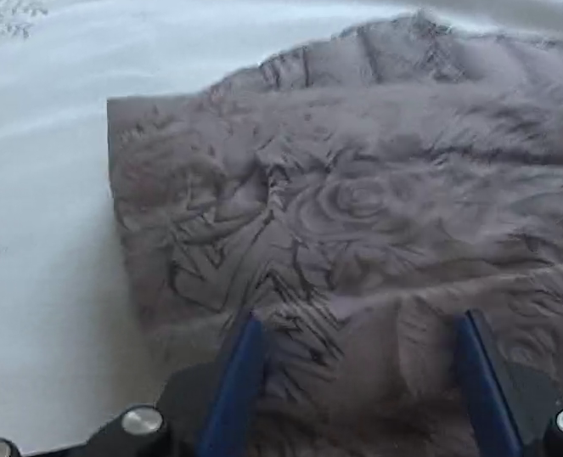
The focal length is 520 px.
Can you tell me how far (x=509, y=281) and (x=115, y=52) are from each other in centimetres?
29.7

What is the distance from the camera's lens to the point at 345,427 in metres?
0.126

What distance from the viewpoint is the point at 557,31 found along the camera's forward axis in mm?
302

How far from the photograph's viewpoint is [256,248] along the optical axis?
156 millimetres

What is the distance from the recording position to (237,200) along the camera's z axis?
6.71 inches

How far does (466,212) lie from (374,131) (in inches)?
1.91

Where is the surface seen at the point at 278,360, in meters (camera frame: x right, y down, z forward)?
(-0.001, 0.034, 0.133)

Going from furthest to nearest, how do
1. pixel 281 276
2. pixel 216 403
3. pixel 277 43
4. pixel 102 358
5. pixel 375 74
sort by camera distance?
pixel 277 43
pixel 375 74
pixel 102 358
pixel 281 276
pixel 216 403

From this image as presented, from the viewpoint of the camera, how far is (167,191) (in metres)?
0.179

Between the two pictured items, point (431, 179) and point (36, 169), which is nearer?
point (431, 179)

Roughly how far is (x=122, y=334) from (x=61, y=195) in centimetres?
9.2

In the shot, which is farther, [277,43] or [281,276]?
[277,43]

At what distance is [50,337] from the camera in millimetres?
197

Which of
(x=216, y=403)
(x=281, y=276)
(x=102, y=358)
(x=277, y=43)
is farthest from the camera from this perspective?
(x=277, y=43)

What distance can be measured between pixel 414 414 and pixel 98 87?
0.271m

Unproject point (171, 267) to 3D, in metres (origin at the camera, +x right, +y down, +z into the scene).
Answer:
(-0.035, 0.012, 0.160)

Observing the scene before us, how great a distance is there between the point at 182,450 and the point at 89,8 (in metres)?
0.404

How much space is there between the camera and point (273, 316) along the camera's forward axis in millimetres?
140

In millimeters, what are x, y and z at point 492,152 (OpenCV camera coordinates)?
(76, -27, 176)

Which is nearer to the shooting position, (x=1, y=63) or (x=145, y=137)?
(x=145, y=137)

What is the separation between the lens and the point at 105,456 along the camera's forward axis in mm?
73

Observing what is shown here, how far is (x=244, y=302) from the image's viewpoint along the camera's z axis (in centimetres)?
14.6

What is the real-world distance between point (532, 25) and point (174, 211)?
280mm
